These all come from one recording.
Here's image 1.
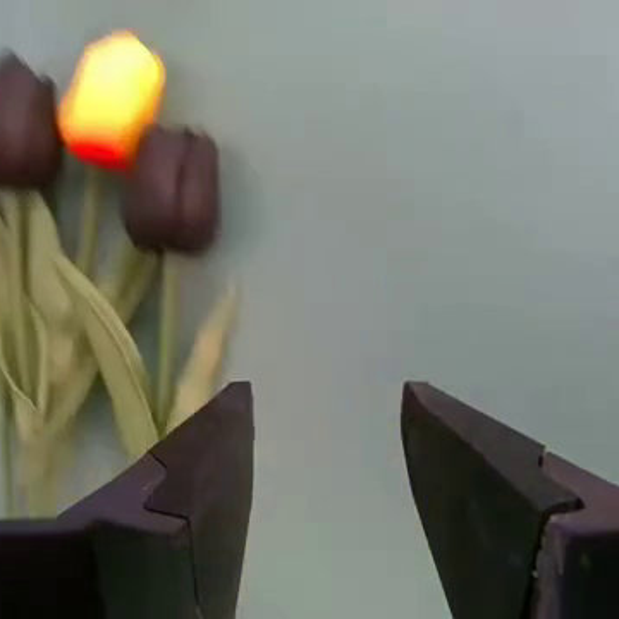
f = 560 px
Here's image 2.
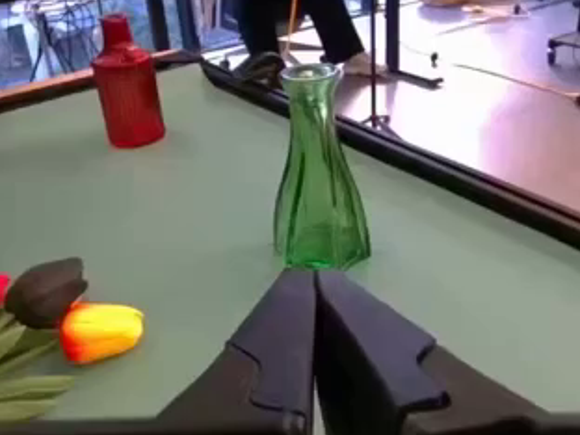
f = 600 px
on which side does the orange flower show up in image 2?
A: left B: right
A
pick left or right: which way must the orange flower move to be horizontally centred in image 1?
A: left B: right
B
